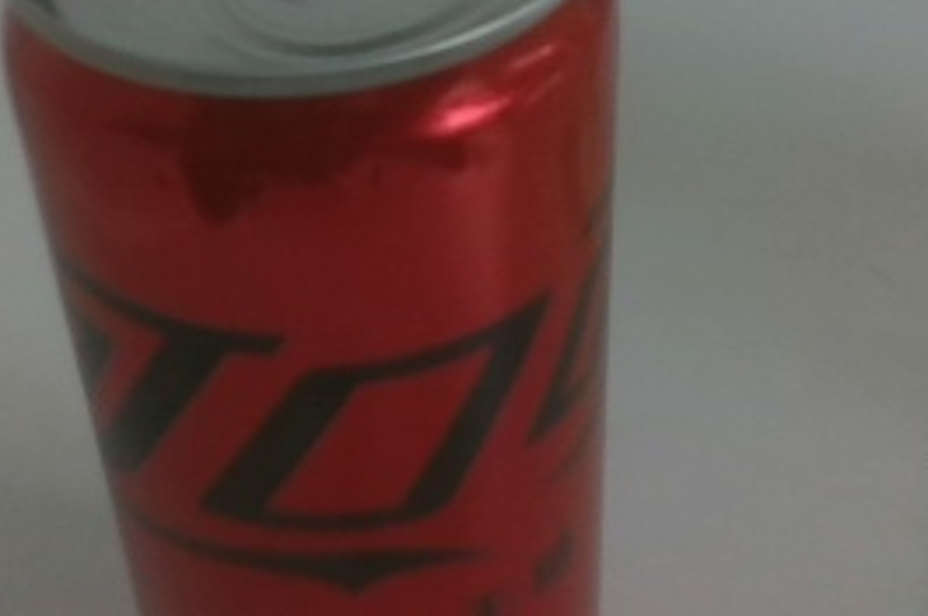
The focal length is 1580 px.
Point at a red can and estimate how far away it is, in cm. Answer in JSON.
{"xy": [316, 253], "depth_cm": 12.9}
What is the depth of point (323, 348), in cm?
13.4
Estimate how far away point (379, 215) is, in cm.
12.9
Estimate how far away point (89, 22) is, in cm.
13.1
